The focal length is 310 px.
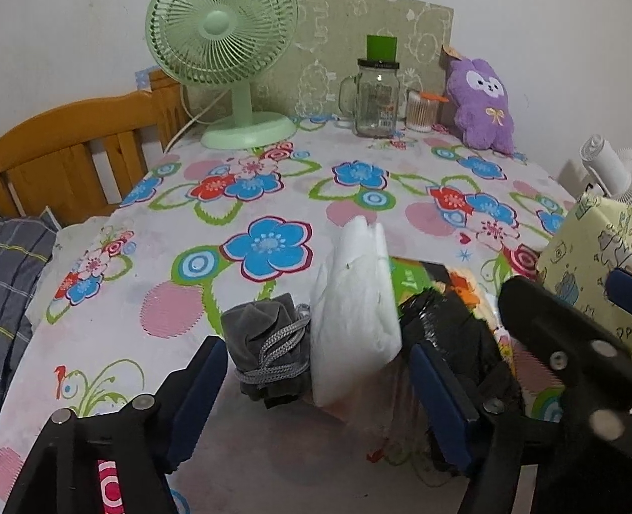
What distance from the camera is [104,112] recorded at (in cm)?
51.7

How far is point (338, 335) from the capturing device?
0.13 meters

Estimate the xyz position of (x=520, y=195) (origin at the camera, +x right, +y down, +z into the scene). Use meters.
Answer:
(0.295, -0.090, 0.369)

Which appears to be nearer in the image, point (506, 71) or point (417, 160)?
point (417, 160)

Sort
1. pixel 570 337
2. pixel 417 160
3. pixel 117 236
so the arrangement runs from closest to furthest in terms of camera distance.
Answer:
pixel 570 337
pixel 117 236
pixel 417 160

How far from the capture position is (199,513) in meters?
0.11

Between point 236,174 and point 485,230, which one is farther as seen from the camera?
point 236,174

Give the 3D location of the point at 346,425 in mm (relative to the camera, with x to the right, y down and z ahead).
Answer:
(17, 95, 156)

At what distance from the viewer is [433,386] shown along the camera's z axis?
8.6cm

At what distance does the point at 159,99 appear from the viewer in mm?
513

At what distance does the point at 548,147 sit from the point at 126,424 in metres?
0.96

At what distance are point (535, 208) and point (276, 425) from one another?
40.7 cm

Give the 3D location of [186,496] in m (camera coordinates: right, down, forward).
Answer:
(-0.070, 0.128, 0.118)

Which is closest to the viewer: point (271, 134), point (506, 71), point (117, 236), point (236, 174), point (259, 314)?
point (259, 314)

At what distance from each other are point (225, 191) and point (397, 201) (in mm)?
203

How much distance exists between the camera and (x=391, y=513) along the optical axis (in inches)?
4.53

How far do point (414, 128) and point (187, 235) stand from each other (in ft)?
1.58

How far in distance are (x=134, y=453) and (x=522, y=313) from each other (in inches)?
4.49

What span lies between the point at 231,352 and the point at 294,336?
3.4 cm

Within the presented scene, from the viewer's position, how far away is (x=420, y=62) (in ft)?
1.73

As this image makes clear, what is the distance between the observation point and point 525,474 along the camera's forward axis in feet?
0.39

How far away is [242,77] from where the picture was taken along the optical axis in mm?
383

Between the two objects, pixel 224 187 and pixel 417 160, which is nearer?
pixel 224 187
